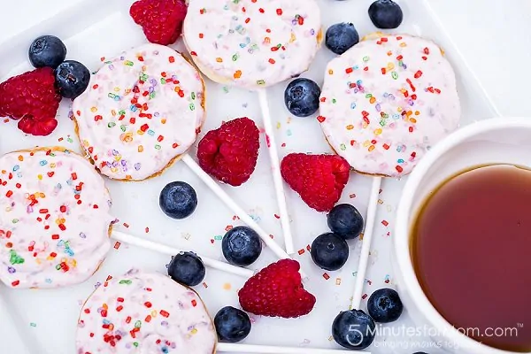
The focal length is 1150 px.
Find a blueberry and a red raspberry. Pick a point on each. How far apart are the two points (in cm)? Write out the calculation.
Blueberry: pixel (353, 329), depth ≈ 43.5 cm
Red raspberry: pixel (277, 292), depth ≈ 42.9 cm
Gap in the image plane ≈ 3.2 cm
Depth gap = 43.5 − 42.9 = 0.6 cm
Distance = √(gap in the image plane² + depth gap²) = √(3.2² + 0.6²) = 3.3 cm
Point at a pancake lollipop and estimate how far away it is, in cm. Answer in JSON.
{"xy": [387, 111], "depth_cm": 45.2}
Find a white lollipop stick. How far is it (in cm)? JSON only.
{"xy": [276, 171], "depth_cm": 45.5}
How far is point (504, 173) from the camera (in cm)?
41.3
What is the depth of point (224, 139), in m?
0.441
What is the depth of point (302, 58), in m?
0.458
